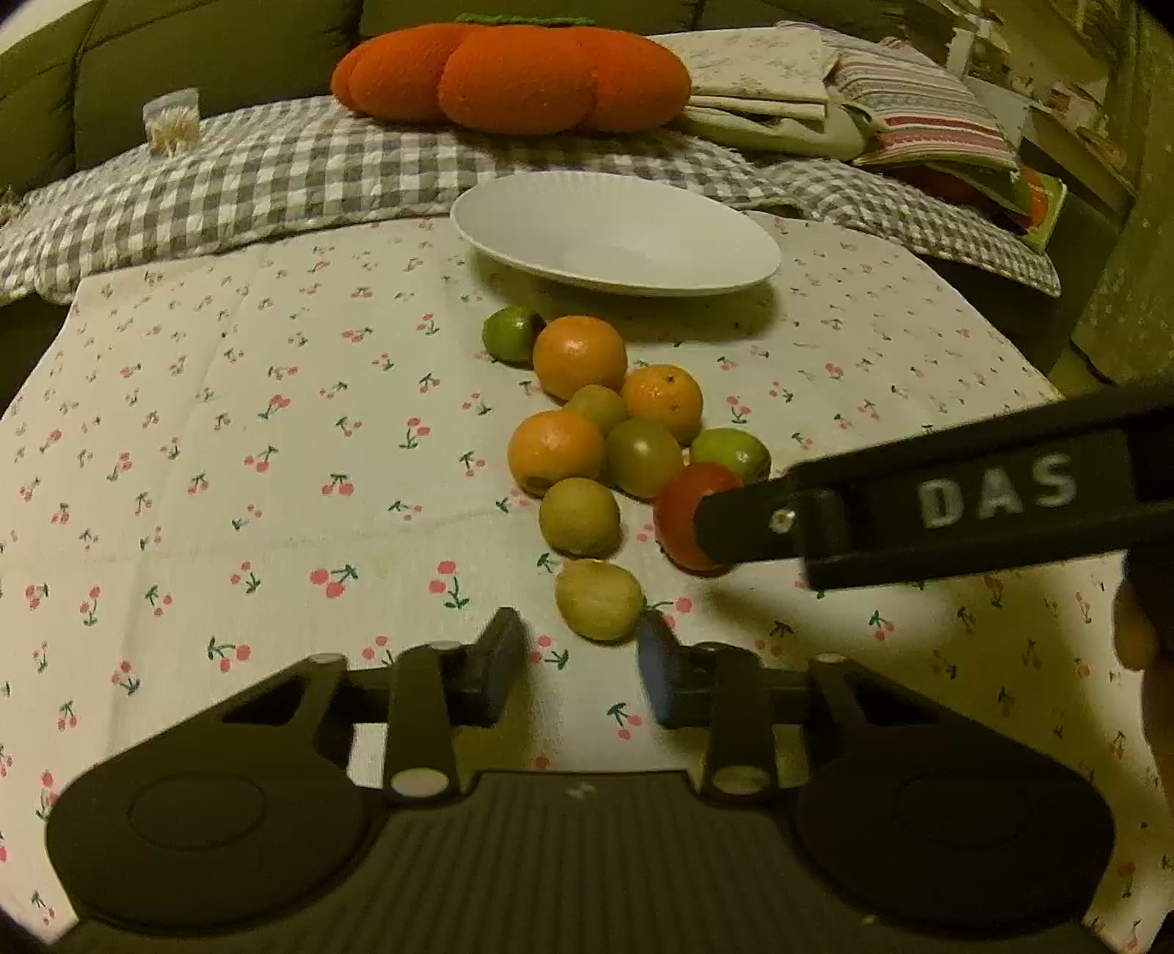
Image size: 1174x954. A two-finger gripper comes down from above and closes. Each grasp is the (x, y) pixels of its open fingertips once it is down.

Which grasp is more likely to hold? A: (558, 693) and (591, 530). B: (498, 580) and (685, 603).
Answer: B

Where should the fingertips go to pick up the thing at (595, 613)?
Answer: [[521, 591], [662, 622]]

